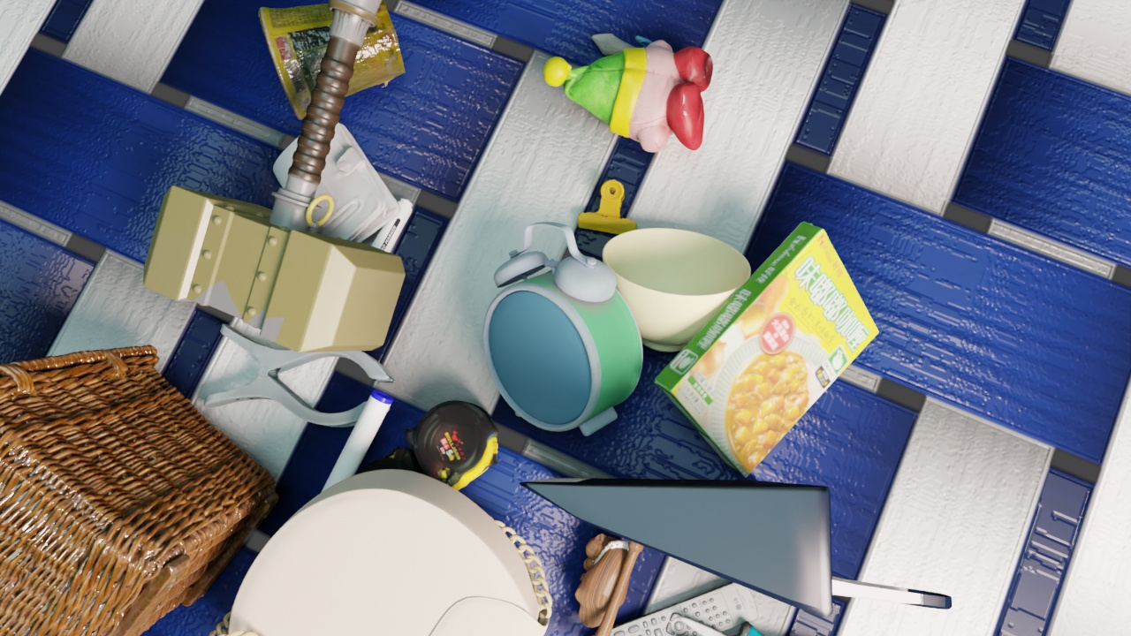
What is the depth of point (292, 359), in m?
0.693
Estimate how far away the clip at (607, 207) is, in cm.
71.2
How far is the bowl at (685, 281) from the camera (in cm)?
66.4
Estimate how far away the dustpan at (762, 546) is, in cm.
55.0
